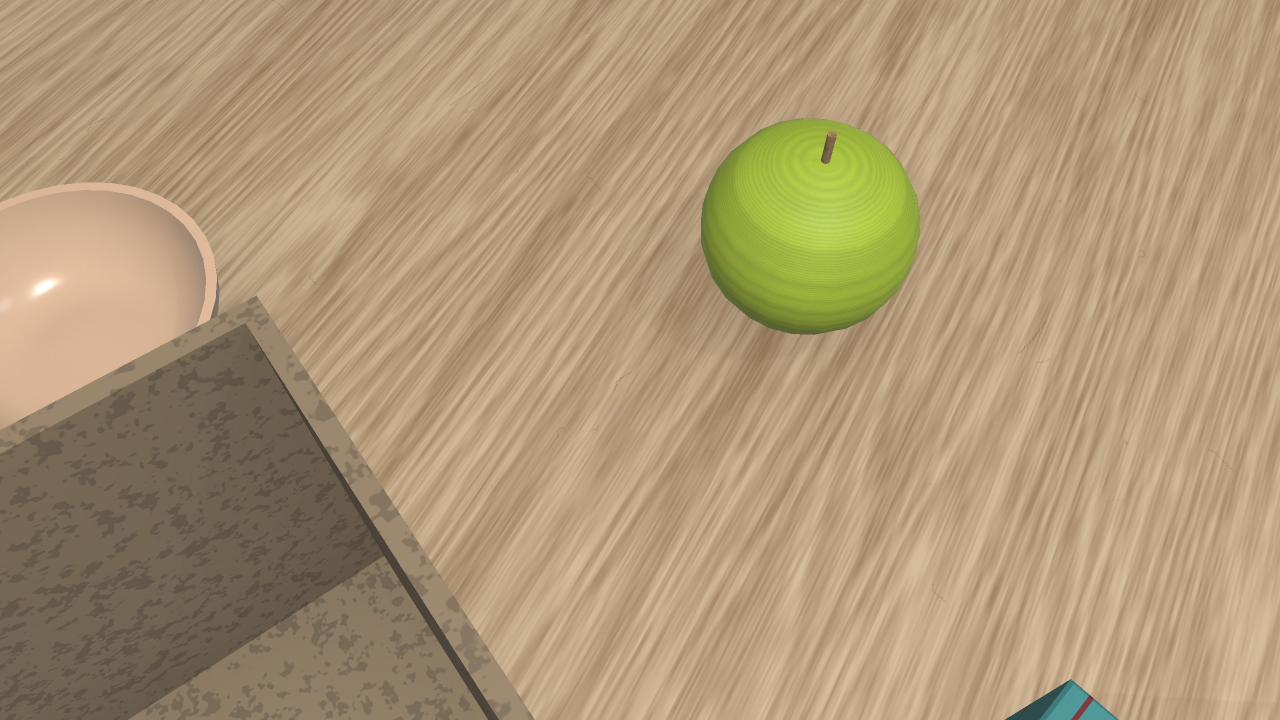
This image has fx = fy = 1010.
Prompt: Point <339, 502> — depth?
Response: 0.237 m

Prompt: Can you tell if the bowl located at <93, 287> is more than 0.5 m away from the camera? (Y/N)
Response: N

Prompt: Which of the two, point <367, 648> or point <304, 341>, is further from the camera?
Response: point <304, 341>

